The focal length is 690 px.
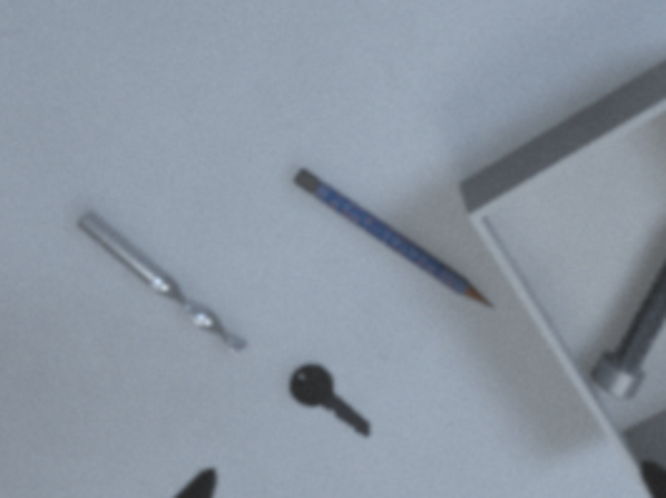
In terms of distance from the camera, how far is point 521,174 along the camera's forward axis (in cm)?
23.0

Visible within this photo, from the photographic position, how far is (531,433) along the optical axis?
0.993 feet

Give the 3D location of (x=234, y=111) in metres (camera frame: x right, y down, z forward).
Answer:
(-0.038, -0.053, 0.267)

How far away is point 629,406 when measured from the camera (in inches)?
11.42

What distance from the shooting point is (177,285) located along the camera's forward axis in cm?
28.9

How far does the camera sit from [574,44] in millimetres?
245

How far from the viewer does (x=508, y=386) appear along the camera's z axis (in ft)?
0.97

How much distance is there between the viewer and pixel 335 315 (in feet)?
0.96

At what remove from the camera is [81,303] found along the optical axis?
0.30 m

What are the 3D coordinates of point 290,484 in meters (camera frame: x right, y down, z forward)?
(-0.019, 0.108, 0.324)
